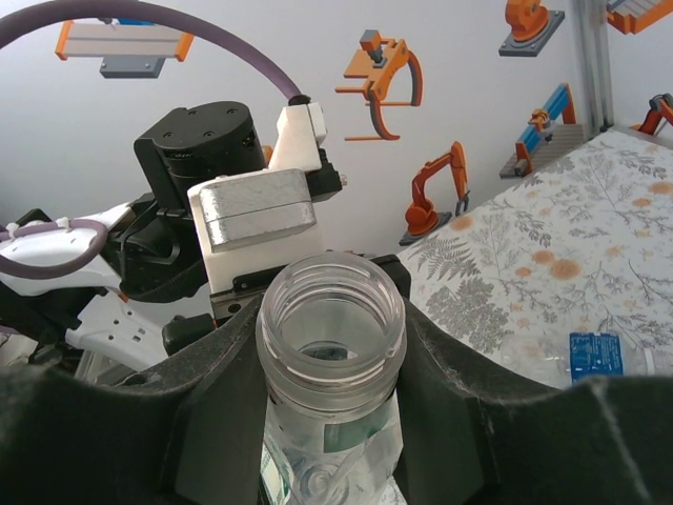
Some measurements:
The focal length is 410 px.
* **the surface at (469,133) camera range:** 78.2 centimeters
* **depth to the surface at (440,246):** 75.5 centimeters
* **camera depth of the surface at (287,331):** 12.9 centimeters
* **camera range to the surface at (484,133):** 79.0 centimeters
